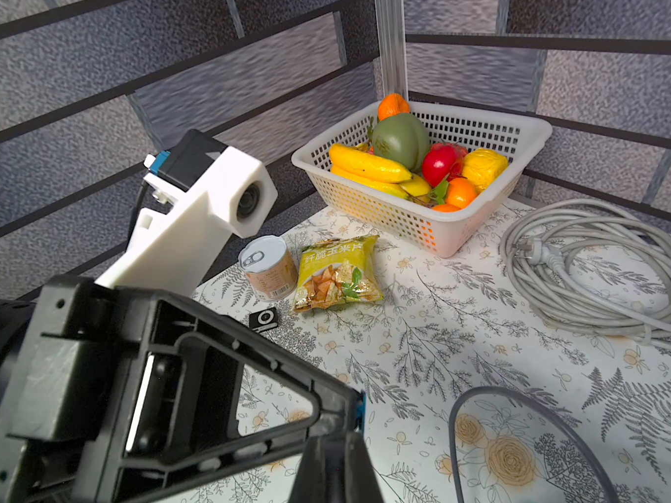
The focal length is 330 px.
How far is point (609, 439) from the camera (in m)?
0.299
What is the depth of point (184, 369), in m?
0.122
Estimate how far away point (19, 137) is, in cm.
40.7
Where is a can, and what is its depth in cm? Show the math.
Location: (268, 266)
Endpoints: (247, 279), (291, 257)
Span in the image = sqrt((291 - 247)^2 + (279 - 257)^2) = 49 px
Actual span: about 7.0 cm
Distance = focal length * actual span / span in the image = 330 * 7.0 / 49 = 47.1 cm
